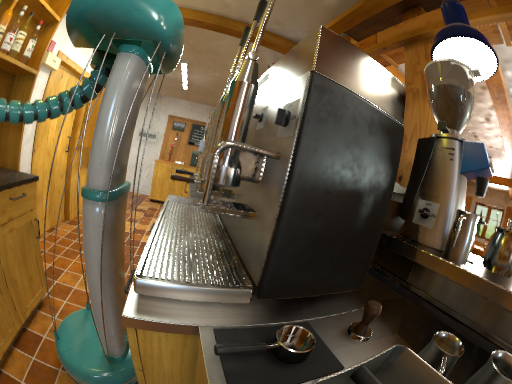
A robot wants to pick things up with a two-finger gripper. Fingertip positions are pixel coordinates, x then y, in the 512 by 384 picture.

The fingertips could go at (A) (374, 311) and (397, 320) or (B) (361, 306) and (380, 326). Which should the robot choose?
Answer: B

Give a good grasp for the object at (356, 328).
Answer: [[357, 310], [380, 321]]

